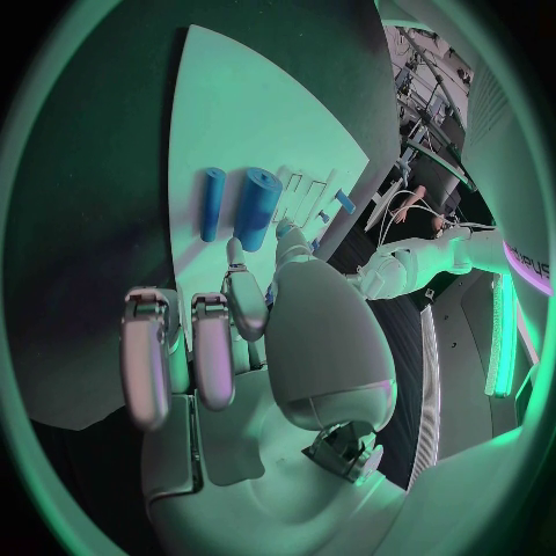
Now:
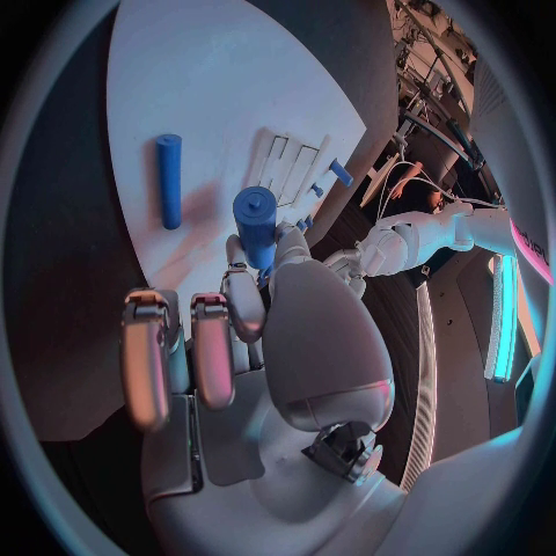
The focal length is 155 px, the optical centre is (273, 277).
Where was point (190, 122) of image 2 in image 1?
[230, 159]
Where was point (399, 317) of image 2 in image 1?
[402, 341]
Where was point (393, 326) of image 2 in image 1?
[396, 349]
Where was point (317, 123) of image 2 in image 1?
[326, 160]
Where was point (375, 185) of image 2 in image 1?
[379, 210]
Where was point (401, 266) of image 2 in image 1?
[400, 291]
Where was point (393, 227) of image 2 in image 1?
[392, 253]
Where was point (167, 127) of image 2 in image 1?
[213, 162]
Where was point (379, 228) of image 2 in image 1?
[379, 254]
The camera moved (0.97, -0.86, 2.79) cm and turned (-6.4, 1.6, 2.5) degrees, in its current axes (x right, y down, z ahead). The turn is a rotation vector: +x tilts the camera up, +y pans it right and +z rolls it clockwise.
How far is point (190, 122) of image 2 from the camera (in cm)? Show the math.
Match in image 1: (230, 159)
Lens distortion: too large to triangulate
Estimated depth ≈ 6.6 cm
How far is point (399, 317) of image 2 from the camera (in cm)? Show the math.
Match in image 1: (402, 341)
Lens distortion: too large to triangulate
Estimated depth ≈ 158.1 cm
